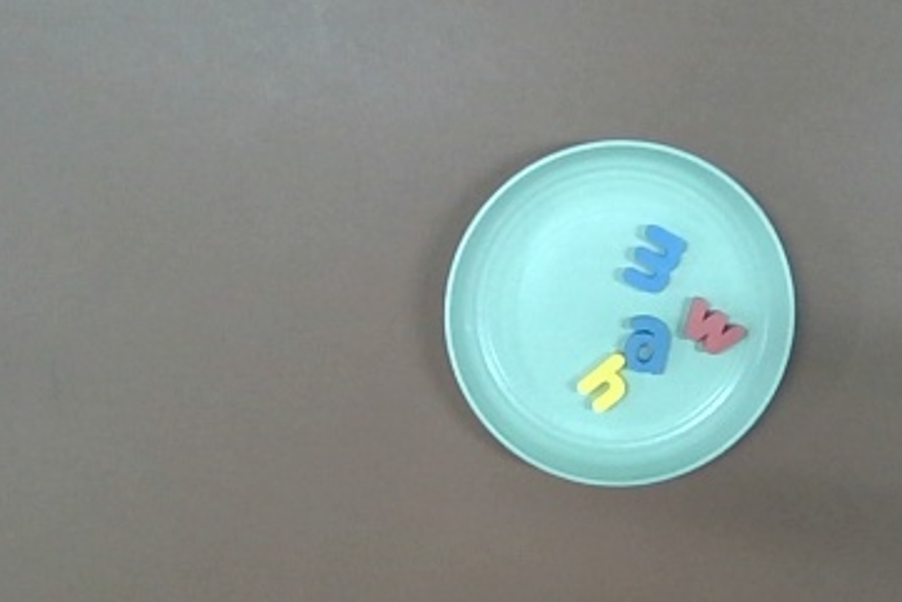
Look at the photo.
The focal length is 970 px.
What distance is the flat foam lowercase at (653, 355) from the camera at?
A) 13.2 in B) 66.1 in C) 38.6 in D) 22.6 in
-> D) 22.6 in
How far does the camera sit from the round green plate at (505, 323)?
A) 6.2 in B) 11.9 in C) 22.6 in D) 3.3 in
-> C) 22.6 in
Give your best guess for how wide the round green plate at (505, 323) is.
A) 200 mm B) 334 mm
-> A) 200 mm
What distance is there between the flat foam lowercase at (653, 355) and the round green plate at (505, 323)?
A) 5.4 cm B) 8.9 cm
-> B) 8.9 cm
